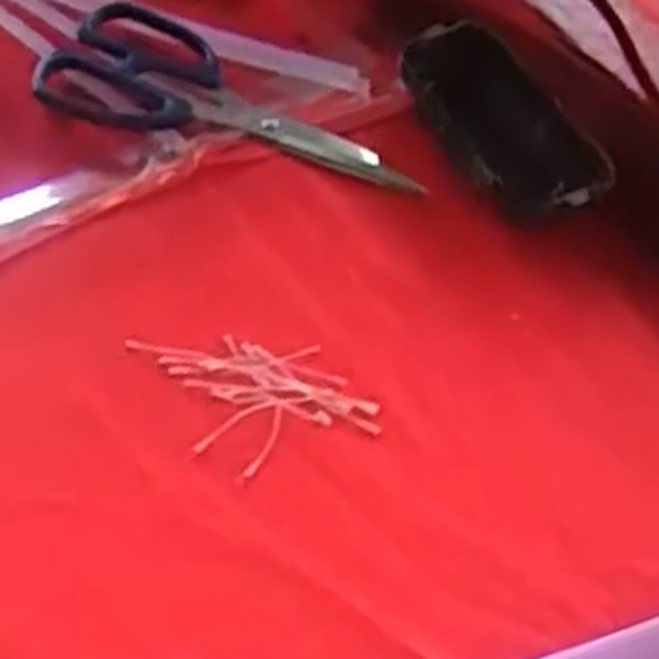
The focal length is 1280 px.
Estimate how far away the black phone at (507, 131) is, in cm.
56.4
